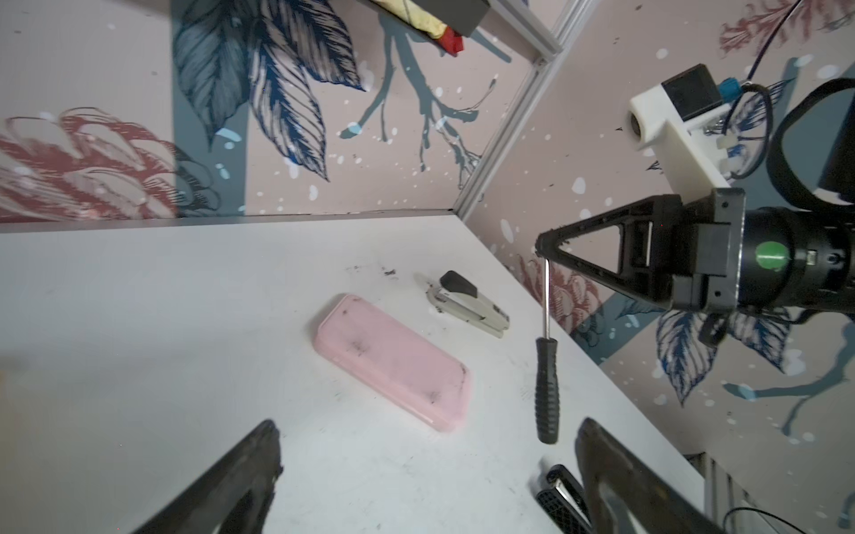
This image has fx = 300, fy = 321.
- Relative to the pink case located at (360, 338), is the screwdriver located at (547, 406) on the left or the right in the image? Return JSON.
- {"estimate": "right"}
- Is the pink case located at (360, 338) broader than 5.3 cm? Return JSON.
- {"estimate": true}
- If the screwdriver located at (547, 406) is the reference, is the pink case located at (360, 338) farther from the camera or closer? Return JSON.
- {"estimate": "farther"}
